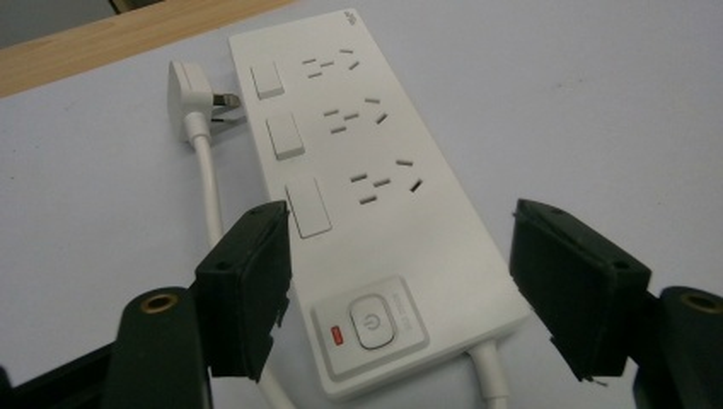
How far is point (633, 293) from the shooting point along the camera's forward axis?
2.66 inches

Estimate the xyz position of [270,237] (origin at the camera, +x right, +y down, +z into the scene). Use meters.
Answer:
(-0.021, 0.007, 0.083)

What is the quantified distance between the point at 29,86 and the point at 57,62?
2.8 centimetres

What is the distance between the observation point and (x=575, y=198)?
0.196m

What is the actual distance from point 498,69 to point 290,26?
140mm

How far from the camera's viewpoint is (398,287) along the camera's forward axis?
0.146 m

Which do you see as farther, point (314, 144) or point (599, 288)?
point (314, 144)

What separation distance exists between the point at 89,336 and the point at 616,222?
25.8 centimetres

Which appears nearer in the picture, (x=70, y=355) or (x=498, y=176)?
(x=70, y=355)

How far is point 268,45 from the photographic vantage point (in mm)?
227

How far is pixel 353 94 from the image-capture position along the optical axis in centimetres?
20.3

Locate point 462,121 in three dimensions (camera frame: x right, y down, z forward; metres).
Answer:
(0.062, -0.051, 0.225)

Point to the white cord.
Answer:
[208, 186]

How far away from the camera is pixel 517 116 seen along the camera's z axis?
22.7 cm

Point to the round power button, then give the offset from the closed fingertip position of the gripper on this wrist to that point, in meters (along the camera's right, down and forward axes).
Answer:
(367, 322), offset (-0.007, 0.037, 0.024)

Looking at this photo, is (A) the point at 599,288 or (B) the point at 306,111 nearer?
(A) the point at 599,288

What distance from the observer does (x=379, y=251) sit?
156mm

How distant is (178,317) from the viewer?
0.063 metres

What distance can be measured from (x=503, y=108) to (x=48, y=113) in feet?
0.948

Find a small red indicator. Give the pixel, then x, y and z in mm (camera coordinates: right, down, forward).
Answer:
(335, 334), at (-10, 48, 136)
